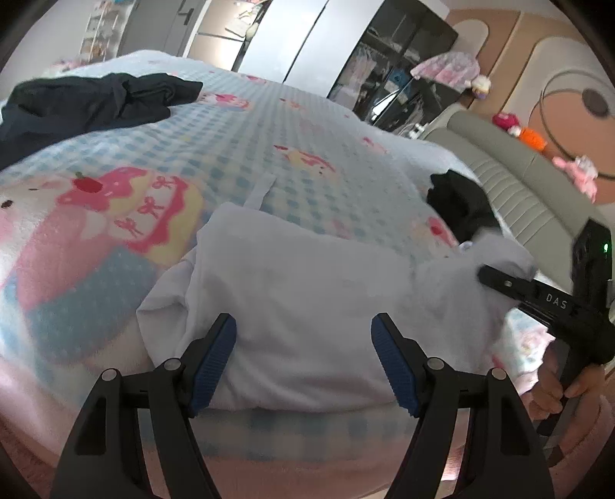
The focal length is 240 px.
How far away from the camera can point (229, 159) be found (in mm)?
263

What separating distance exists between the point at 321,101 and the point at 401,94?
4.251 ft

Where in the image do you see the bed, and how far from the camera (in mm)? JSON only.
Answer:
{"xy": [238, 134], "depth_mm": 365}

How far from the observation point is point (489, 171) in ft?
2.785

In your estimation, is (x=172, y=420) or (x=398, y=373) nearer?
(x=172, y=420)

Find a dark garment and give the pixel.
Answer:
(88, 104)

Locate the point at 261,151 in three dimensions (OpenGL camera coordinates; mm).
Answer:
(-65, 164, -346)

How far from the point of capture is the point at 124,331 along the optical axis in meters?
0.082

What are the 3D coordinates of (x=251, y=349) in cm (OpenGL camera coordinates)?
(-2.5, -4.8, -11.1)

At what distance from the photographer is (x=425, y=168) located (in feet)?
2.605

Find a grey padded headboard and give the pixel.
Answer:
(531, 192)

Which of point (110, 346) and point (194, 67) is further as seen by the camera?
point (194, 67)

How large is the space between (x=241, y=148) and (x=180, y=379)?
0.331 meters

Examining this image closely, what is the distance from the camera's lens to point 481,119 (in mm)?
963

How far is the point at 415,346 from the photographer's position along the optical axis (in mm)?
81

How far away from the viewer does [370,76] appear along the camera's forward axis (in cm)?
157.8

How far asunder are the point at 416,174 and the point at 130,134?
33.23 inches

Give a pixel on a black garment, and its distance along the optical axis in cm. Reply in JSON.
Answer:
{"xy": [457, 207], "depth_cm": 51.6}

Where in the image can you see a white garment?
(300, 307)

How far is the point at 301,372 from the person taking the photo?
11.3 cm

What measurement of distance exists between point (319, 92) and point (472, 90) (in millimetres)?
1250

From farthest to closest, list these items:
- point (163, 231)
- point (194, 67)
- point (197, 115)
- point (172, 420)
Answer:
point (194, 67)
point (197, 115)
point (163, 231)
point (172, 420)
